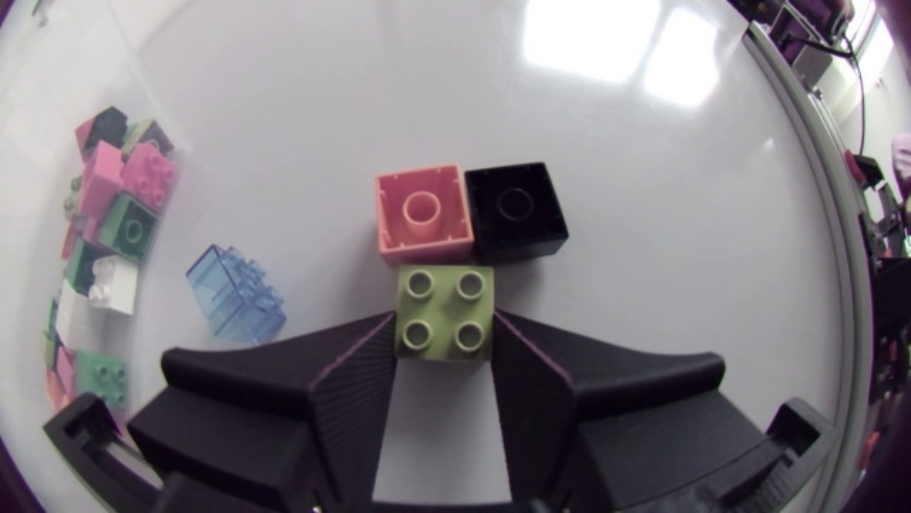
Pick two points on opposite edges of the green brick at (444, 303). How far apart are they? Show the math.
True size ≈ 3.1 cm
Edge pixels: (444, 265), (444, 361)
Apparent size = 361 - 265 = 96 px
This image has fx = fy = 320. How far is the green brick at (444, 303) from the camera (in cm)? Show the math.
Distance = focal length × true size / apparent size = 320 × 3.1 / 96 = 10.3 cm
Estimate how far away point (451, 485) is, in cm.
9.3
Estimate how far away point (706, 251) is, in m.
0.12
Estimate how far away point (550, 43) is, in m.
0.18
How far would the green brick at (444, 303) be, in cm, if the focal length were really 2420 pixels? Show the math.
Distance = focal length × true size / apparent size = 2420 × 3.1 / 96 = 78.1 cm
